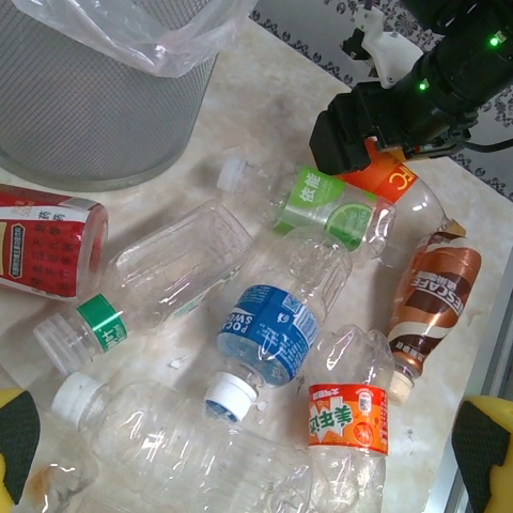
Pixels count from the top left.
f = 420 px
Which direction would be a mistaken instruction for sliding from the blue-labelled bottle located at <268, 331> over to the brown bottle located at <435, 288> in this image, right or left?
left
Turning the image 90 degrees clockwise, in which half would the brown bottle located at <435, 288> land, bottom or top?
bottom
